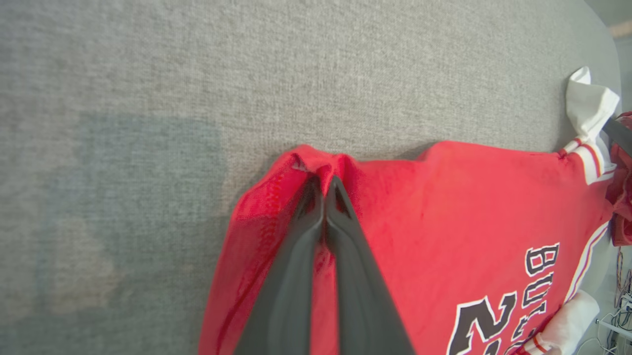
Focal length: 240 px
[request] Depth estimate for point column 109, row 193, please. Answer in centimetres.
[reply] Around 7.1 centimetres.
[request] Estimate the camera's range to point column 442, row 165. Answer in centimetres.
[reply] Around 13.3 centimetres.
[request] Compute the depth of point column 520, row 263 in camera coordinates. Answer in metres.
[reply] Around 0.185 metres.
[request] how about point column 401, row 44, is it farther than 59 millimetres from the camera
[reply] Yes.
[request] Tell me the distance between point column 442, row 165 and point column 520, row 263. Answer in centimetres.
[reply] Around 12.9 centimetres.
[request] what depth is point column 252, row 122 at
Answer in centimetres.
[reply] Around 8.8 centimetres.
